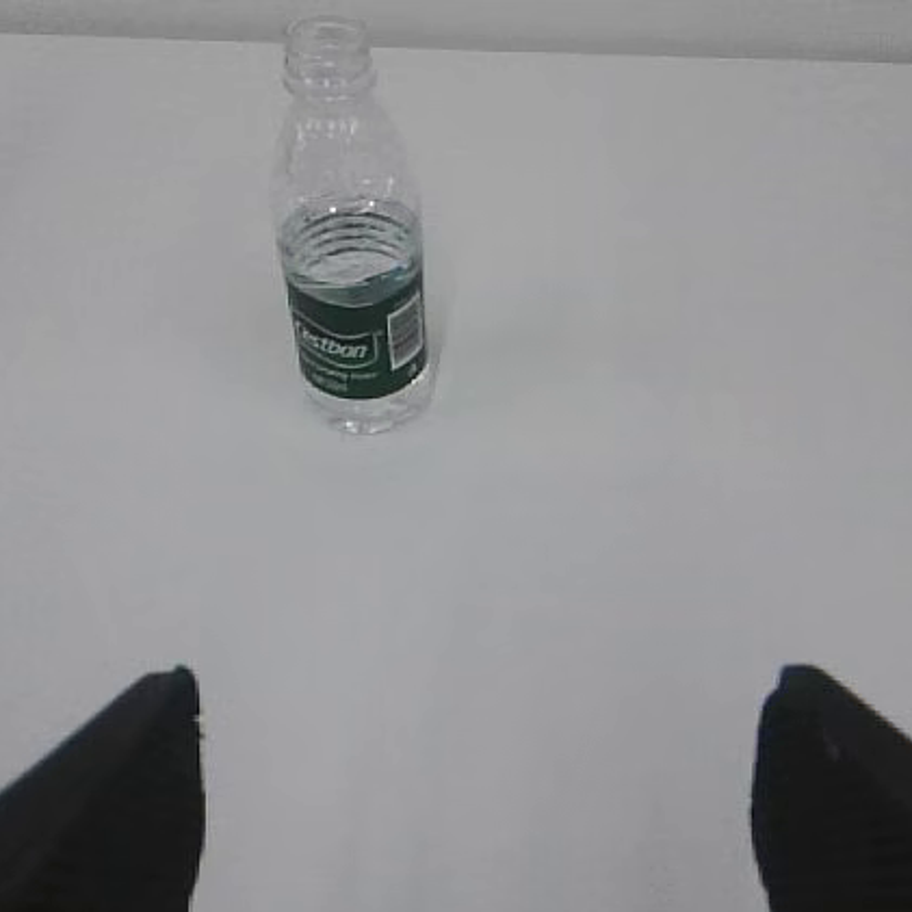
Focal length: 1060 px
Is the robot's tool lined up with the bottle, allowing 18 mm of error? Answer yes or no.
Answer: no
